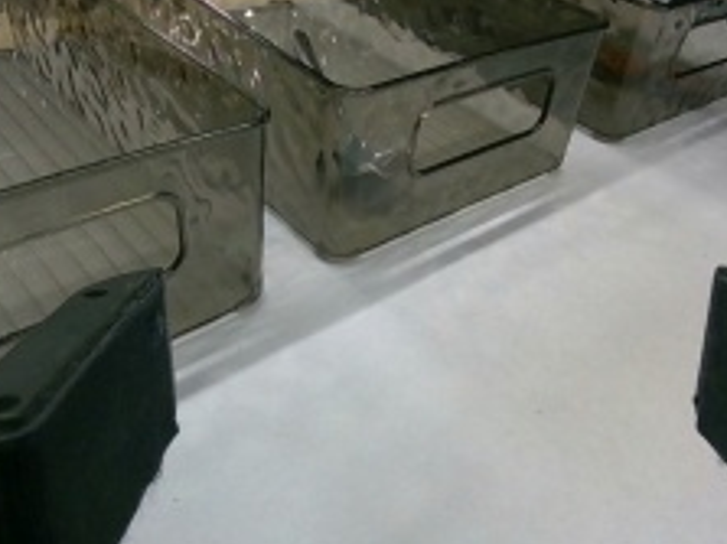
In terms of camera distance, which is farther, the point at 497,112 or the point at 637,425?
the point at 497,112

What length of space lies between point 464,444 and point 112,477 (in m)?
0.157

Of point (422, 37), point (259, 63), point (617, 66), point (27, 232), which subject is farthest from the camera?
point (422, 37)

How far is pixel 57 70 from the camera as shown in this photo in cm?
35.6

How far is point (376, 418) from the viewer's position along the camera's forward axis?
0.748 feet

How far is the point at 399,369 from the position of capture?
0.804ft

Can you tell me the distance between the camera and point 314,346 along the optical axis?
250 mm

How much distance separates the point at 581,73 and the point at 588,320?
0.386 ft

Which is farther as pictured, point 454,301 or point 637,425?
point 454,301

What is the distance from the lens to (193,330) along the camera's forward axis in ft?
0.820

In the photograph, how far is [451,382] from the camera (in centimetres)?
24.2

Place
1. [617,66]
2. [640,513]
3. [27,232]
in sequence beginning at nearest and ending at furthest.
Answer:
[27,232], [640,513], [617,66]

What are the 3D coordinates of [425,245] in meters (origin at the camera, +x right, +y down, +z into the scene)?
(0.026, -0.011, 0.299)

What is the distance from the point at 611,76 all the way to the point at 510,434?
0.741 feet

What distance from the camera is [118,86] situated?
304 mm

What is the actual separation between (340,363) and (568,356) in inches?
3.29

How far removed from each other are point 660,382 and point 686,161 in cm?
17.8

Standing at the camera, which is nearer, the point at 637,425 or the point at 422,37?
the point at 637,425

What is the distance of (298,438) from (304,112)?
0.114 m

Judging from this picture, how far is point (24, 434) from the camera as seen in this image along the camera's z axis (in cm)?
6.3

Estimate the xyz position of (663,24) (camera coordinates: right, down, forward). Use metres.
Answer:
(0.149, -0.123, 0.343)

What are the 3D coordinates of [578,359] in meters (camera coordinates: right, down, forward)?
(0.078, 0.032, 0.255)

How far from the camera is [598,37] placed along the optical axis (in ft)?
1.006
